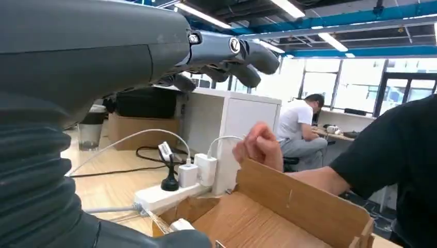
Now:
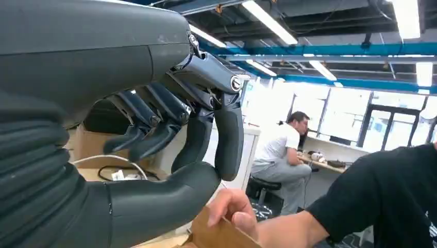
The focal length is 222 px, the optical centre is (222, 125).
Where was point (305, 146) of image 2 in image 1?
[319, 121]
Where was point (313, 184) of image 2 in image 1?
[330, 157]
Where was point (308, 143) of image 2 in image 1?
[322, 118]
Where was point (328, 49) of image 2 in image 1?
[337, 19]
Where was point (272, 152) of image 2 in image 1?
[285, 128]
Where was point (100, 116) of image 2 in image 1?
[130, 102]
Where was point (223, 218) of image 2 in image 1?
[261, 164]
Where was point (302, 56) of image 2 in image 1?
[310, 29]
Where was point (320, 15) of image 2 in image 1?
out of view
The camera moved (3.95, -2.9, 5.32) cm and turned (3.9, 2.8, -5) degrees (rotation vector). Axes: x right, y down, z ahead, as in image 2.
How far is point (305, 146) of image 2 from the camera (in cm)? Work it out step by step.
Match in image 1: (319, 121)
Lens distortion: small
Corrected for the turn = (319, 121) rotated by (-3.9, -2.8, 5) degrees = (306, 144)
Shift in y = 144 - 146 = -2 px, too small to triangulate
Estimated depth ~ 252.3 cm
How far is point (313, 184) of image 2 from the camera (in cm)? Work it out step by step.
Match in image 1: (330, 157)
Lens distortion: small
Corrected for the turn = (330, 157) rotated by (-3.9, -2.8, 5) degrees = (314, 181)
Shift in y = 181 - 184 = -3 px, too small to triangulate
Estimated depth ~ 230.1 cm
